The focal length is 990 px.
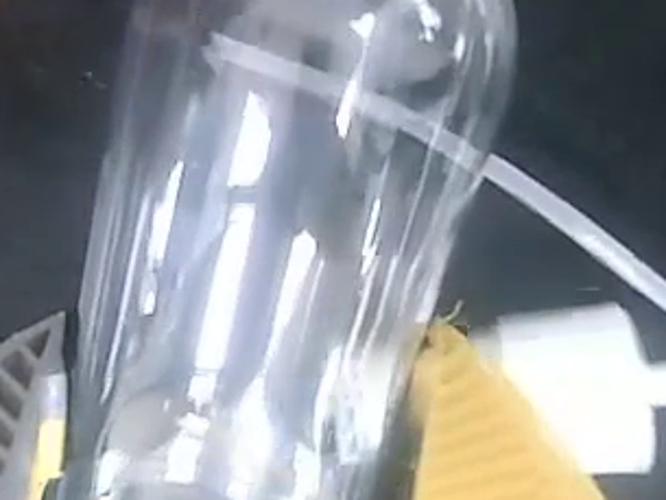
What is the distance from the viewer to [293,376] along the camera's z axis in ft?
0.370

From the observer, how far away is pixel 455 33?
0.103 meters

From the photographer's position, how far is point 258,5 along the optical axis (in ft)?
0.325

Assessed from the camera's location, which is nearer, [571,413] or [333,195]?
[333,195]

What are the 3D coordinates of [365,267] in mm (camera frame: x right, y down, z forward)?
(4, 2, 110)

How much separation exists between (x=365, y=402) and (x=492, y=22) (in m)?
0.045

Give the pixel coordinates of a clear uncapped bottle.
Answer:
(289, 134)

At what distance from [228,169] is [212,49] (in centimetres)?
1.3

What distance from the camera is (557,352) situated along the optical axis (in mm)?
147

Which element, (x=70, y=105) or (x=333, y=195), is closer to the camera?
(x=333, y=195)

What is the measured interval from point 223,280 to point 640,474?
0.093m

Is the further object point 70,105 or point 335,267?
point 70,105

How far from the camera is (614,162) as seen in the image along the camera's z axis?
0.486 feet

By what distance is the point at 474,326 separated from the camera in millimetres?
158

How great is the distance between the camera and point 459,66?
104 millimetres

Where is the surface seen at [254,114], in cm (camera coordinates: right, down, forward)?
(-0.8, -1.4, 10.2)

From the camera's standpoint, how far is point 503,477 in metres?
0.108

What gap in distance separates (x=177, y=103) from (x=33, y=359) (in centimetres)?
3.7
